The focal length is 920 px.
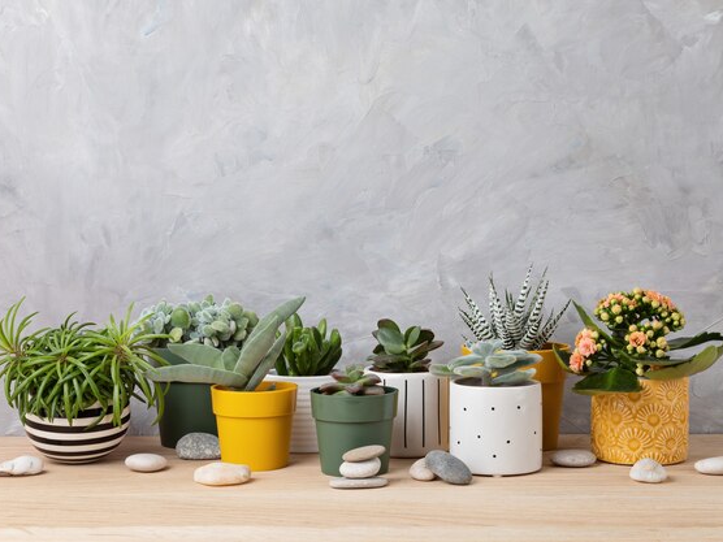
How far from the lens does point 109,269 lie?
1.48m

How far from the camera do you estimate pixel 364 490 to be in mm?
1127

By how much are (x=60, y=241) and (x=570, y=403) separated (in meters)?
0.86

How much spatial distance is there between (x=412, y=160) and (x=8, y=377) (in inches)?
26.7

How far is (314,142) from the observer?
1462mm

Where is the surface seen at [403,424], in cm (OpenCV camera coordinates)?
(6, 22, 129)

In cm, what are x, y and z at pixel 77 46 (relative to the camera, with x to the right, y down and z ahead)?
(-45, -36, 147)

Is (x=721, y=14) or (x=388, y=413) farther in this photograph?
(x=721, y=14)

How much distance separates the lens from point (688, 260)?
145 centimetres

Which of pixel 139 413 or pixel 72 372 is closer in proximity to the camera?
pixel 72 372

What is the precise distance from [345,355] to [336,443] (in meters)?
0.31

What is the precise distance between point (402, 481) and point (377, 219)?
0.46 metres

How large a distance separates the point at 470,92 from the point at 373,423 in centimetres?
57

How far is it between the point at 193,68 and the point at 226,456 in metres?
0.63

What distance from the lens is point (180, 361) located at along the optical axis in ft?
4.38

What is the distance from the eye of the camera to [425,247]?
1.46m

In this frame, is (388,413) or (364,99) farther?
(364,99)

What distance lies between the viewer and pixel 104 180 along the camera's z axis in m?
1.48

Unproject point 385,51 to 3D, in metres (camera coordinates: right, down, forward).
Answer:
(0.04, -0.35, 1.45)

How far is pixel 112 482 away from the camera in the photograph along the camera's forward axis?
1167 millimetres

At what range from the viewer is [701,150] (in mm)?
1440
